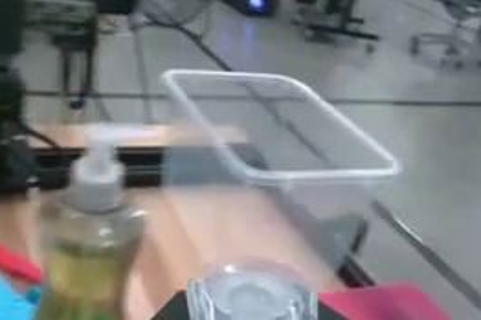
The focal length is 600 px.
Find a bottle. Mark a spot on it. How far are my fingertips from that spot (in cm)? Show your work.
Where the fingertips would meet: pixel (246, 313), depth ≈ 10.9 cm
Bottle: pixel (90, 223), depth ≈ 32.9 cm
Forward = object depth - fingertip depth = 32.9 - 10.9 = 22.0 cm
Right of the fingertips ≈ -6.4 cm
Down from the fingertips ≈ -1.2 cm
Straight-line distance = √(forward² + right² + down²) = √(22.0² + (-6.4)² + (-1.2)²) = 22.9 cm
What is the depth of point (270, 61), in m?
4.333
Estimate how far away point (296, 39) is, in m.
4.984
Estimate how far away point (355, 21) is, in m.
5.356
